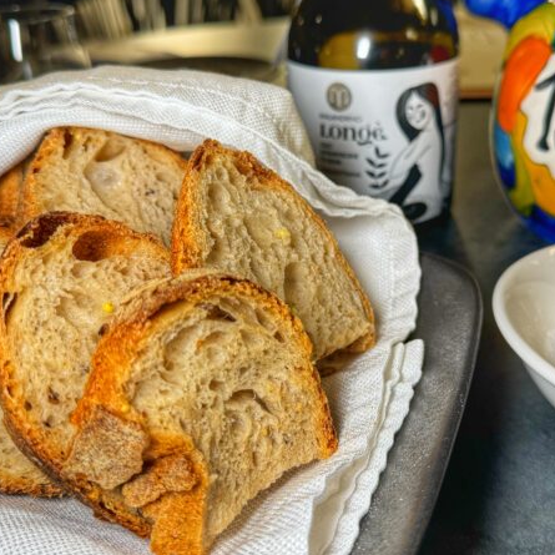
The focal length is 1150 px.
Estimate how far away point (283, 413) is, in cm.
41.9
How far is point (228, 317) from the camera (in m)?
0.413
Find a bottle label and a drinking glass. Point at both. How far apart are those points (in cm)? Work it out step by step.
Bottle label: pixel (383, 130), depth ≈ 55.2 cm
Drinking glass: pixel (18, 44), depth ≈ 62.3 cm
Difference in the image plane ≈ 20.2 cm
Depth difference = 62.3 - 55.2 = 7.1 cm
Total distance = √(difference in the image plane² + depth difference²) = √(20.2² + 7.1²) = 21.4 cm
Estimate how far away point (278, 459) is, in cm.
41.6
